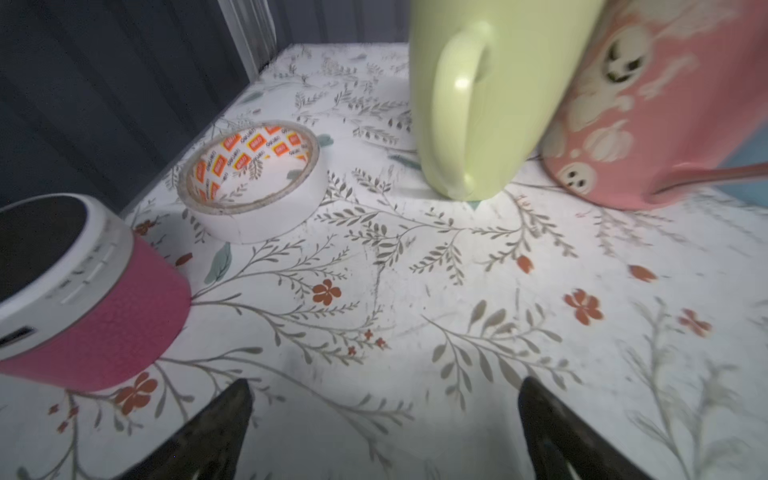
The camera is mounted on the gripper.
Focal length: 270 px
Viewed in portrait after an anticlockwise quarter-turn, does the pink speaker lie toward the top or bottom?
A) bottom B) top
A)
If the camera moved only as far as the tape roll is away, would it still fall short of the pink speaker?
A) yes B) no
B)
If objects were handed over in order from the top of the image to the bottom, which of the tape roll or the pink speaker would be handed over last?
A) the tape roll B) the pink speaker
B)
